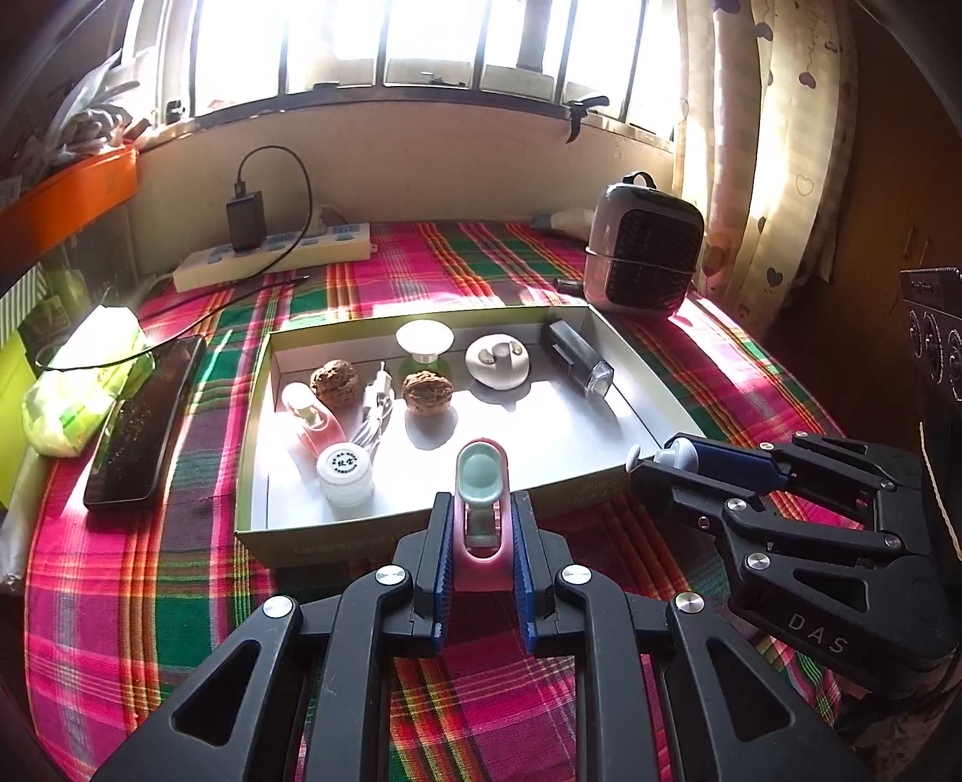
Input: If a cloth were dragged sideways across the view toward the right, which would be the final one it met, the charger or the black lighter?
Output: The black lighter
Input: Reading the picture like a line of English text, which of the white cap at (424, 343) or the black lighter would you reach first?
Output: The white cap
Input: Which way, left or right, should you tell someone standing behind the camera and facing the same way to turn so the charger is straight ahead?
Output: Left
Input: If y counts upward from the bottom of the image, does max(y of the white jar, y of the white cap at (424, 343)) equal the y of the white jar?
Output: No
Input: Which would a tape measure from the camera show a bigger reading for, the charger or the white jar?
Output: The charger
